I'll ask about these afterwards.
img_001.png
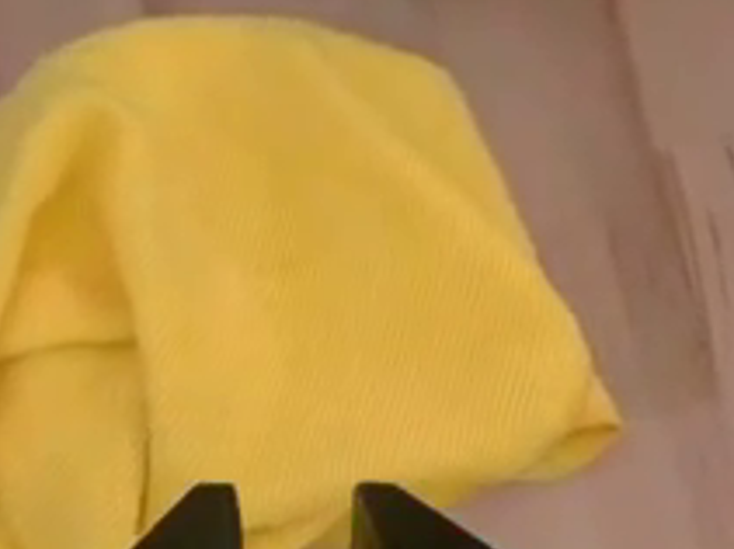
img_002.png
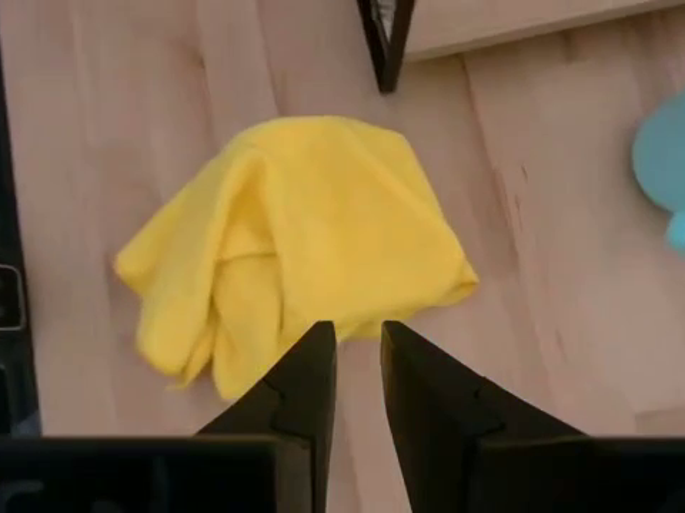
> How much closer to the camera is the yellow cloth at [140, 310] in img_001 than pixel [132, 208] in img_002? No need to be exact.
49 mm.
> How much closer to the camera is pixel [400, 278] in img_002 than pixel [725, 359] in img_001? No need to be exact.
54 mm.
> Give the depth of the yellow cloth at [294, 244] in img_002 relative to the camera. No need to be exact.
272 mm.
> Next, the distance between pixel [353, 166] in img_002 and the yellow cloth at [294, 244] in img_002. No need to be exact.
62 mm.
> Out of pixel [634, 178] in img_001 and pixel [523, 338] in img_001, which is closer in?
Pixel [523, 338] in img_001.
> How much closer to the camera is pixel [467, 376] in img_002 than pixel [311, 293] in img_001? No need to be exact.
205 mm.
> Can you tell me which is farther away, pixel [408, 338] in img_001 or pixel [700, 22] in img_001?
Pixel [700, 22] in img_001.
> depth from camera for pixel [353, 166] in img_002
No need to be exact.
287 mm.
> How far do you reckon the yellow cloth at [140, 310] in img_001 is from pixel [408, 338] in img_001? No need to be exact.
66 mm.
